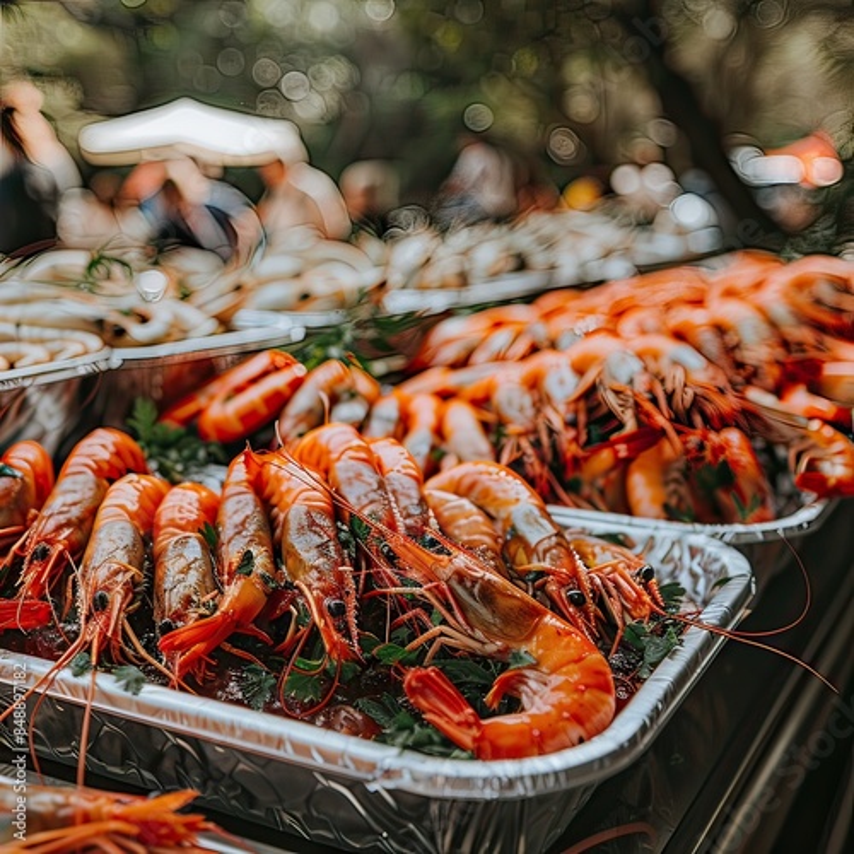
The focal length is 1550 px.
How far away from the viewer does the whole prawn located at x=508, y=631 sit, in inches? 29.2 inches
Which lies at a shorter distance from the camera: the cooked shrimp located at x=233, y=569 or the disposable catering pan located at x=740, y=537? the cooked shrimp
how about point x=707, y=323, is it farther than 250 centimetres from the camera nope
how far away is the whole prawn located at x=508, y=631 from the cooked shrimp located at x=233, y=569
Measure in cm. 14.7 centimetres
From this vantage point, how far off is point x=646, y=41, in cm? 102.8 centimetres
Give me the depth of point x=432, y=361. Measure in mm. 1089 millimetres
